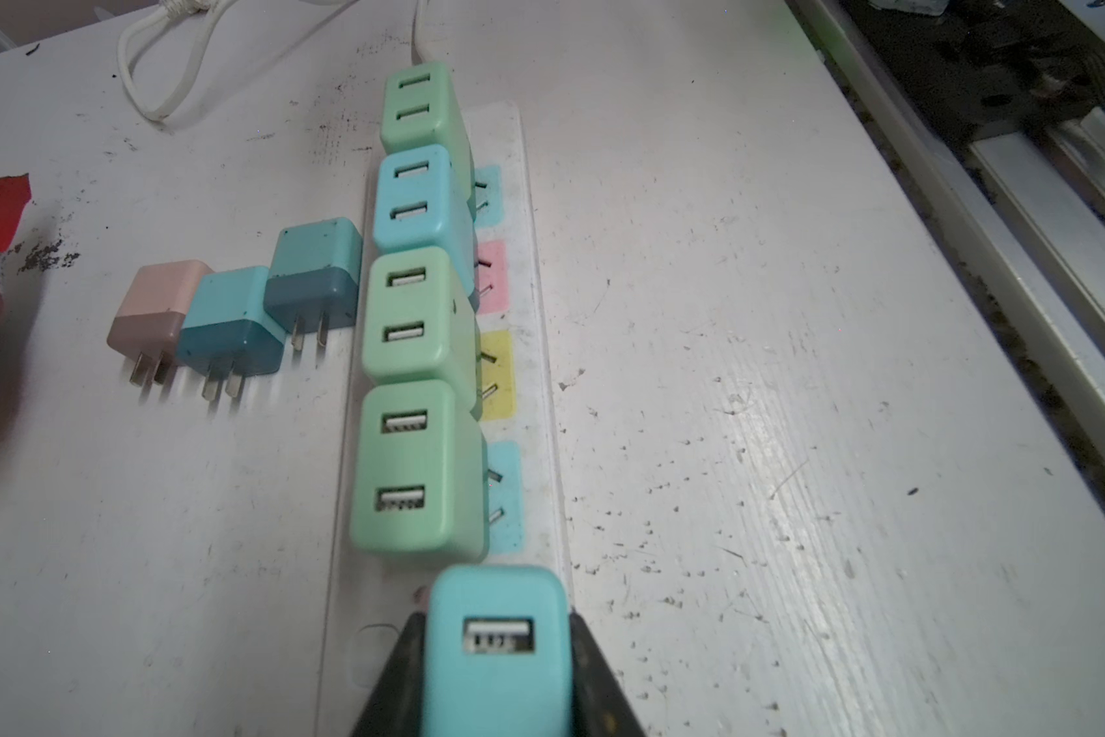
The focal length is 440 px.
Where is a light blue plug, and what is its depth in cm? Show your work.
Location: (495, 731)
Endpoints: (424, 673), (571, 673)
Span in the image = 571 - 424 = 147 px
Physical span: about 2.5 cm
Depth = focal length * physical span / span in the image = 440 * 2.5 / 147 = 7.5 cm
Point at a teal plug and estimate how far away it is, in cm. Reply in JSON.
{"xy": [230, 343], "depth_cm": 20.2}
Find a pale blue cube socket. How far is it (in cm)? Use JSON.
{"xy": [421, 202], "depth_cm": 14.1}
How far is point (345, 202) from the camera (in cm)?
26.0
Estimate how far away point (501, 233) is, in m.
0.189
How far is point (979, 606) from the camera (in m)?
0.135
